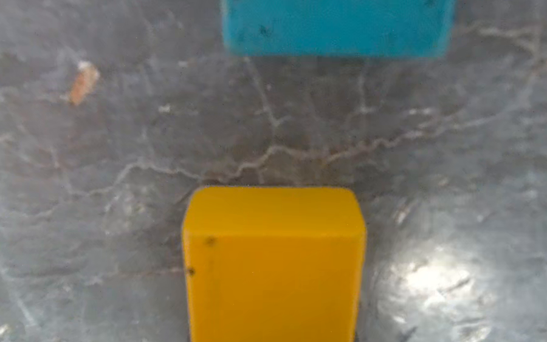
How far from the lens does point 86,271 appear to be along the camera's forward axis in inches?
3.53

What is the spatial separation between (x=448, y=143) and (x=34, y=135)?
0.08 metres

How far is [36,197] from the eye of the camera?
0.08 m

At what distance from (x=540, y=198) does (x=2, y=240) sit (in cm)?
10.9

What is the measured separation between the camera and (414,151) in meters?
0.07

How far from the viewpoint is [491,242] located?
0.08 metres

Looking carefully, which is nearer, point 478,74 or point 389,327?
point 478,74

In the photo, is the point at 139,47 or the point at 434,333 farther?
the point at 434,333

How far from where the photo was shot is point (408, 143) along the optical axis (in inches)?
2.82

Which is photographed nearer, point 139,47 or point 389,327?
point 139,47

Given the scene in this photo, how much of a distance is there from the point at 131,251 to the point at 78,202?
0.047ft

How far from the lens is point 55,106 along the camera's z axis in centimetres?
7.4

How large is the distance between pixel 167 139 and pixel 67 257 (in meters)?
0.04

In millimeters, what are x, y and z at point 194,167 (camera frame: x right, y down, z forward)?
(-15, -1, 77)

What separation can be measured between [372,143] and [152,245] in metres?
0.05

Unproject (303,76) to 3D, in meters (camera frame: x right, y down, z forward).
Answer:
(0.005, -0.015, 0.068)

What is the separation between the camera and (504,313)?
86 millimetres

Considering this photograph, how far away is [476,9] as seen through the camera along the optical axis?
0.06 m

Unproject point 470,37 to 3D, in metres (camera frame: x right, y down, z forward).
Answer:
(0.031, -0.020, 0.064)

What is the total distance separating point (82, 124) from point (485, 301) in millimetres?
86

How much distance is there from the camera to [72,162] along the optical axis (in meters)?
0.08
